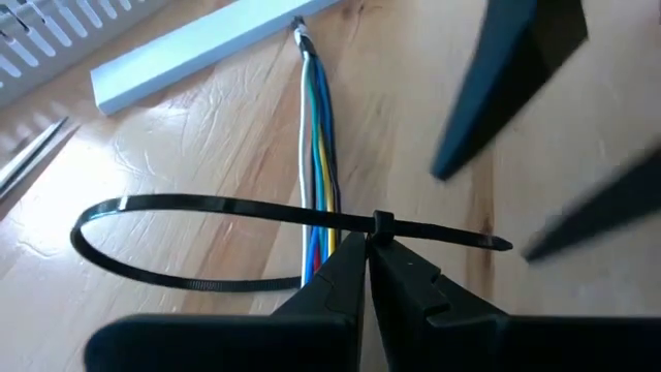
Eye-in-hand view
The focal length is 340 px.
1. How far from the camera would you say the point at (178, 272) is? Round it. Don't use digits.
Fourteen centimetres.
2. From the camera, how far is the point at (19, 334)? Round it. Don't use digits.
Fourteen centimetres.
3. Tell me which of the point at (312, 252) and the point at (209, 45) sits nearer to the lens.
The point at (312, 252).
4. How far does the camera sit from the flat white strip at (195, 51)? Round it. Don't use digits.
Twenty-three centimetres.
